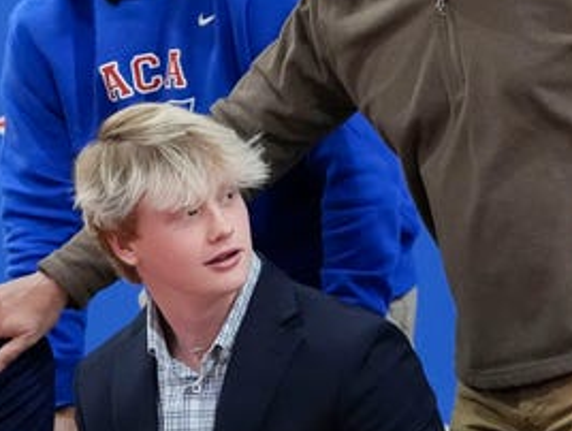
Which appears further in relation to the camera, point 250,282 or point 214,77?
point 214,77

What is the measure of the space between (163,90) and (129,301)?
1157 millimetres

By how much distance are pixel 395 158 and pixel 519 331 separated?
600 mm

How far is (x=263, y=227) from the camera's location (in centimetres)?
345

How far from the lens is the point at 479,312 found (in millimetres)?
3068

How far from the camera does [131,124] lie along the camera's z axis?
2.79 metres

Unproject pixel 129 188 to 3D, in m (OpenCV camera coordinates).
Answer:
(-0.22, -0.04, 2.75)

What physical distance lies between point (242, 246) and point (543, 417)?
599 millimetres

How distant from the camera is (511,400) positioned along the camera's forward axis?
3093 millimetres

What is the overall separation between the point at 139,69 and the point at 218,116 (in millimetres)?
287

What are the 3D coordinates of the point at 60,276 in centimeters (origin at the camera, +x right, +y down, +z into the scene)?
(-36, 10, 314)

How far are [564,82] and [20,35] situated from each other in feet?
3.84

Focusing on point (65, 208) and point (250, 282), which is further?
point (65, 208)

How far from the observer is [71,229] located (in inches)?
145

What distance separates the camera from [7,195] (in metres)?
3.70

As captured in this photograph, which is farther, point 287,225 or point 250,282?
point 287,225

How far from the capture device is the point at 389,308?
11.4 ft

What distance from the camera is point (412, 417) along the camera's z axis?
2729 millimetres

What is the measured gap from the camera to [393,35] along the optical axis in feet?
10.3

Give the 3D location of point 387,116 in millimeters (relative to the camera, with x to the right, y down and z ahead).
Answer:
(164, -160, 3132)

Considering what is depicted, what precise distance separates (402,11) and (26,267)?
0.95 m
